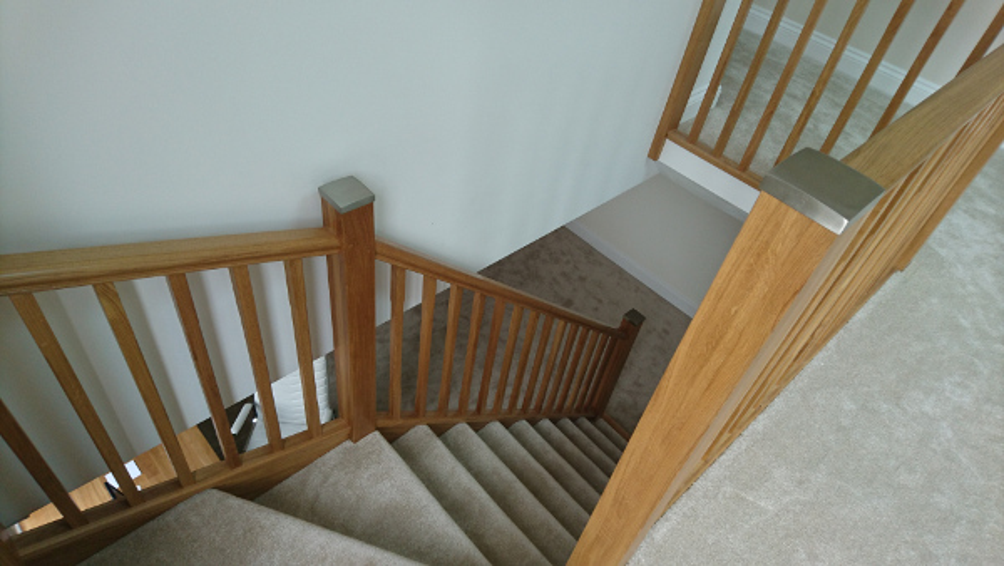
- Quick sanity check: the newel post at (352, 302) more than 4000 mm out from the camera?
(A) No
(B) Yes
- A
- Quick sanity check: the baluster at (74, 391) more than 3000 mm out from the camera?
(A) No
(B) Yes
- A
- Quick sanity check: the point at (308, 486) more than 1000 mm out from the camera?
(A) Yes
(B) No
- A
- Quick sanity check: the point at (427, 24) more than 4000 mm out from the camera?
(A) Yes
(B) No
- B
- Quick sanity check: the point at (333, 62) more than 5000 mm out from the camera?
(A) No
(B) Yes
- A
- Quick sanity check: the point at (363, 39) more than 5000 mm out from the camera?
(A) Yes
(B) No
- B
